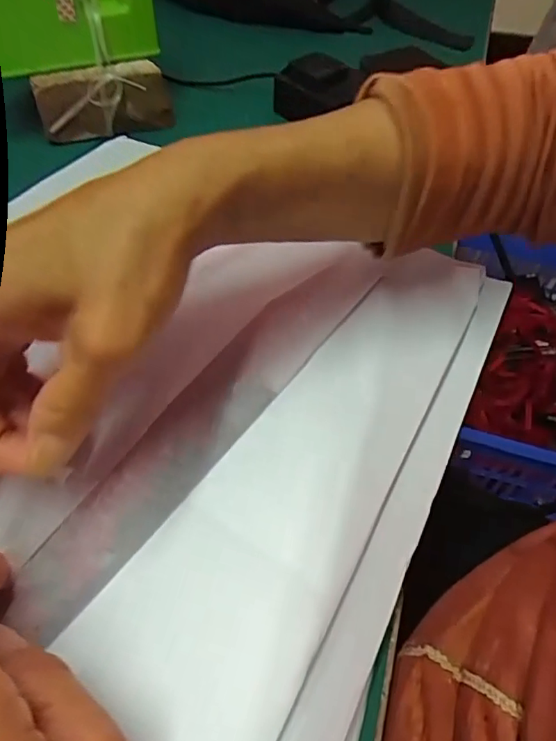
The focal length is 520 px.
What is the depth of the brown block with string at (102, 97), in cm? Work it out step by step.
Edges: (37, 112), (170, 92)
True size ≈ 11.0 cm
Apparent size = √((170 - 37)² + (112 - 92)²) = 134 px
Depth = focal length · true size / apparent size = 520 · 11.0 / 134 = 42.7 cm
